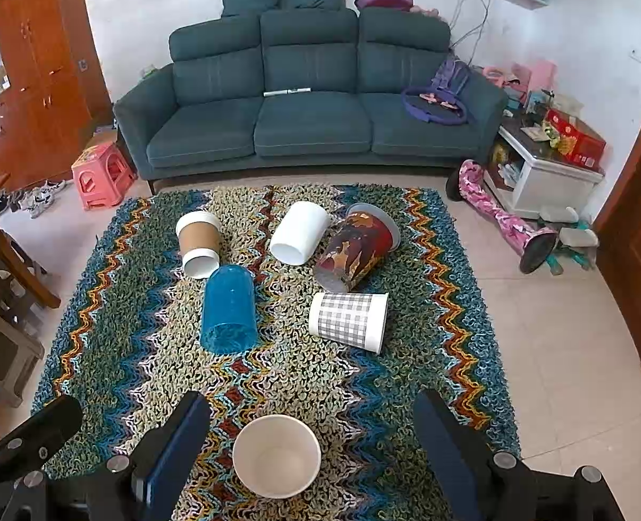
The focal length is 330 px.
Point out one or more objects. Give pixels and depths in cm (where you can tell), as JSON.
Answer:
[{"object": "sofa", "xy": [308, 108], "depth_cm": 160.7}, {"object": "white paper cup", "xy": [277, 456]}]

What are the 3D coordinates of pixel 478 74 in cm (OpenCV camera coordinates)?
(85.9, -106.1, 145.4)

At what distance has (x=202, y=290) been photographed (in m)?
0.436

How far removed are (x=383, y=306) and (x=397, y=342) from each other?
0.240 feet

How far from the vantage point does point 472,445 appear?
73mm

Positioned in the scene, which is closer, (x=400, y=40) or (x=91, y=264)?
(x=91, y=264)

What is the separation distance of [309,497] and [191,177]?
5.594 ft

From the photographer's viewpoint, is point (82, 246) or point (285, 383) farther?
point (82, 246)

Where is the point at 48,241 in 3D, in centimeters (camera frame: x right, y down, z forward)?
(-168.4, -19.1, 152.9)

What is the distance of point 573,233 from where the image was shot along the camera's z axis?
49.47 inches

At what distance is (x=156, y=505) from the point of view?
2.24 inches

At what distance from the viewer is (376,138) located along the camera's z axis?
146.6 centimetres

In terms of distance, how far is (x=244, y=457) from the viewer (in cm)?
22.8

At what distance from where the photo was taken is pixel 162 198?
1.953 ft

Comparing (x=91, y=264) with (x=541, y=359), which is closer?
(x=91, y=264)

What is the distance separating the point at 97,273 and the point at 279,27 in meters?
1.763

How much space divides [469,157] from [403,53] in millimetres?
750

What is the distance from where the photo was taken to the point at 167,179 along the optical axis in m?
1.681
